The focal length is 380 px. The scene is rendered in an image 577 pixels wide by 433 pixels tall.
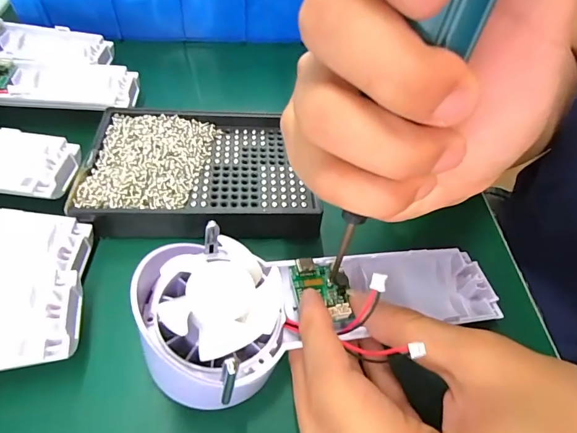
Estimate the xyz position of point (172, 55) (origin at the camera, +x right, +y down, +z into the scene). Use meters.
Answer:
(-0.106, -0.147, 0.351)

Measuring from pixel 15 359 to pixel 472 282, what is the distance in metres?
0.21

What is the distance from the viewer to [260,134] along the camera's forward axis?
0.869ft

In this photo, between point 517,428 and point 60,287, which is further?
point 60,287

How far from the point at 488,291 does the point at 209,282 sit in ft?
0.49

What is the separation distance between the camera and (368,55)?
9.4cm

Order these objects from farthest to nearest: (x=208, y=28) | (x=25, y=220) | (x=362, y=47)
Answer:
(x=208, y=28), (x=25, y=220), (x=362, y=47)

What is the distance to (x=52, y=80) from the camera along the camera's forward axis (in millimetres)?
273

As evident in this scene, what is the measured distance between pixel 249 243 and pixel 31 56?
0.748 ft

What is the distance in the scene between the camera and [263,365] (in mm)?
153

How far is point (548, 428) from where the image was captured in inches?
4.25

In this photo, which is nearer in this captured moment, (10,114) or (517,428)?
(517,428)

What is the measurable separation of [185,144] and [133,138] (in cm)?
3.2

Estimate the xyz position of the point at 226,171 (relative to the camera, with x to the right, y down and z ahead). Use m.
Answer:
(-0.039, -0.029, 0.241)

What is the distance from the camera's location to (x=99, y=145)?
23.4 cm

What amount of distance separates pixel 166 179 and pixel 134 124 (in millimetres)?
50

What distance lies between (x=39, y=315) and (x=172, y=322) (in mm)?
68

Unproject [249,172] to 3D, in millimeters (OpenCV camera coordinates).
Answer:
(-25, -28, 243)

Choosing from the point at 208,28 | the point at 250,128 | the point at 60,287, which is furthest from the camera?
the point at 208,28

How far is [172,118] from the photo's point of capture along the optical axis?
256 mm

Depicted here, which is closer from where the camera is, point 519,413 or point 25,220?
point 519,413

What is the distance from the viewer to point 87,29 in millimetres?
331

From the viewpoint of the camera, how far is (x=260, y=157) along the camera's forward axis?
0.25 m
